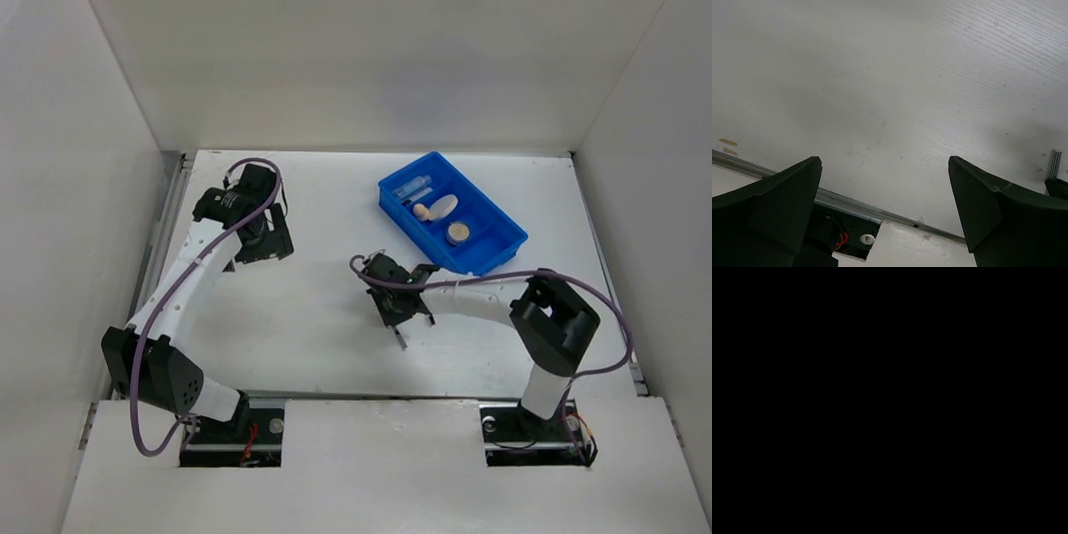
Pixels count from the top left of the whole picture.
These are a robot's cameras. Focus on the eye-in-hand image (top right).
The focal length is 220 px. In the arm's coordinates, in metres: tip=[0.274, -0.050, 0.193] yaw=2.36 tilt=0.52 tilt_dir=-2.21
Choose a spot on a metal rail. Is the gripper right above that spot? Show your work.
Metal rail: at (851, 203)
Where the gripper would land: (897, 102)
Error right in the image ≈ -0.086 m
Error up in the image ≈ -0.192 m
Image right, in the arm's axes = (cos(yaw), sin(yaw)) = (cos(2.36), sin(2.36)) = (-0.710, 0.704)
Image up, in the arm's axes = (-sin(yaw), cos(yaw)) = (-0.704, -0.710)
Move = error right * image right + error up * image up = -0.086 * (-0.710, 0.704) + (-0.192) * (-0.704, -0.710) = (0.196, 0.076) m
New position = tip + move = (0.274, -0.050) + (0.196, 0.076) = (0.470, 0.026) m
Length of the move = sqrt(0.196^2 + 0.076^2) = 0.210 m
Lined up (within 0.02 m)? 0.210 >= 0.02, so no
